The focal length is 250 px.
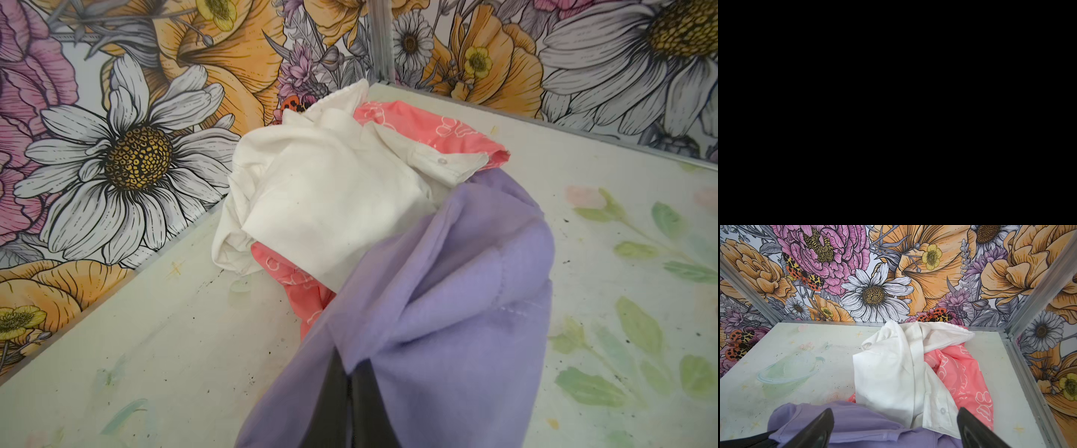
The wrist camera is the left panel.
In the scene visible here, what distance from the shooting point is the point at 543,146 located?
0.410 metres

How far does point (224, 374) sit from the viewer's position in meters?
0.307

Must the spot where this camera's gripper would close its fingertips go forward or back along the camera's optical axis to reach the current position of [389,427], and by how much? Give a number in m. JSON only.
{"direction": "back", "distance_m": 0.035}

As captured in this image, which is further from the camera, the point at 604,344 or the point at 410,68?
the point at 410,68

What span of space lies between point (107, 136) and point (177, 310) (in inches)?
10.08

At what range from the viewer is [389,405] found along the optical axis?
0.330 ft

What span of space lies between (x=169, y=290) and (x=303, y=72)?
0.459 metres

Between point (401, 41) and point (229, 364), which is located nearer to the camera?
point (229, 364)

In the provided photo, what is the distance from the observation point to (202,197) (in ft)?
1.632

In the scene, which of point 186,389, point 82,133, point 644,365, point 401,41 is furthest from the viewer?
point 401,41

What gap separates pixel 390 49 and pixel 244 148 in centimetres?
49.7

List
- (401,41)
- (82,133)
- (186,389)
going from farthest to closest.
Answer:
1. (401,41)
2. (82,133)
3. (186,389)

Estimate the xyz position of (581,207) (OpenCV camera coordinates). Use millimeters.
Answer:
(309, -10, 337)

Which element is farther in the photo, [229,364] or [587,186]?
[587,186]

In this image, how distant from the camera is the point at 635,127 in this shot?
0.422 meters

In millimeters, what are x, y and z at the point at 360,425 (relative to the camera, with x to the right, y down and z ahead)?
(2, 46, 59)

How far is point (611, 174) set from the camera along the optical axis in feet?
1.172

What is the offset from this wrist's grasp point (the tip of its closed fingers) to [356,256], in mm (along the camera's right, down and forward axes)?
(7, -15, 142)

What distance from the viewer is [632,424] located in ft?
0.709

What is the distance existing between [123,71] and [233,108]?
0.154 metres

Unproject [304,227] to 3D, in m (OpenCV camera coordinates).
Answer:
(-0.043, 0.010, 0.234)

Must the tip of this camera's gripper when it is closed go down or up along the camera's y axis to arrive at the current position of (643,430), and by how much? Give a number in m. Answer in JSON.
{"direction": "down", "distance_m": 0.118}

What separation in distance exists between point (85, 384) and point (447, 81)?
32.20 inches

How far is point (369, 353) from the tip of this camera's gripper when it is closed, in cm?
1.1

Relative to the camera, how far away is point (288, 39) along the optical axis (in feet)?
1.593

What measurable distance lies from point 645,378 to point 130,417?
542 mm

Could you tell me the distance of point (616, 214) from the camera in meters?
0.323
